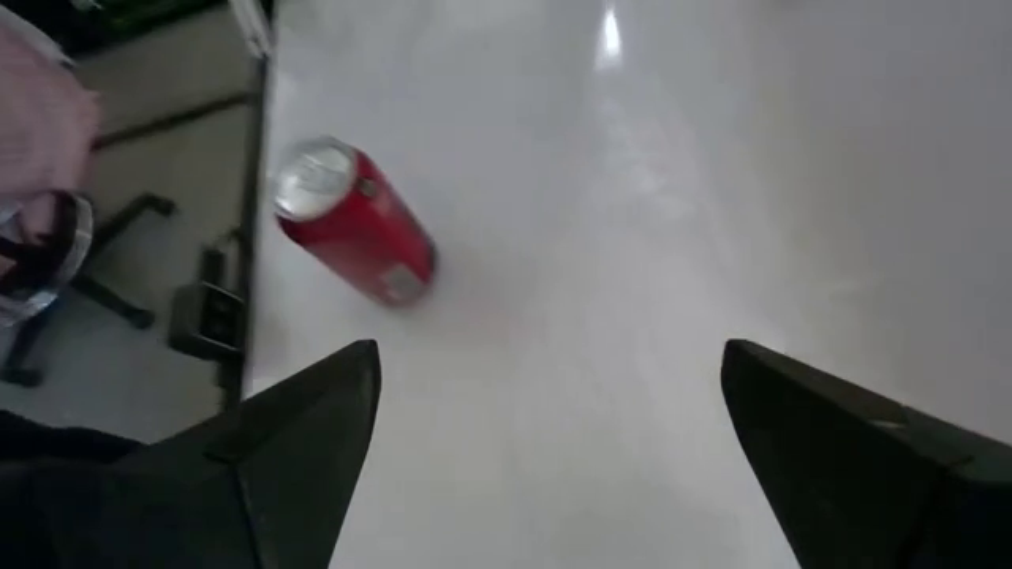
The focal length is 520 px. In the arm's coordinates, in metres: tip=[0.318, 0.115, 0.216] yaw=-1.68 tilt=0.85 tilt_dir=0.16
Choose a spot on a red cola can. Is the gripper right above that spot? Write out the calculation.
Red cola can: at (345, 218)
Where the gripper would land: (630, 478)
Offset right in the picture ≈ -0.130 m
Offset up in the picture ≈ 0.124 m
Picture right, in the arm's axes = (cos(yaw), sin(yaw)) = (cos(-1.68), sin(-1.68)) = (-0.109, -0.994)
Picture up, in the arm's axes = (-sin(yaw), cos(yaw)) = (0.994, -0.109)
Move = offset right · picture right + offset up · picture up = -0.130 · (-0.109, -0.994) + 0.124 · (0.994, -0.109) = (0.137, 0.116) m
New position = tip + move = (0.318, 0.115) + (0.137, 0.116) = (0.455, 0.231) m
Length of the move = √(0.137² + 0.116²) = 0.180 m
Lined up (within 0.02 m)? 0.180 ≥ 0.02, so no
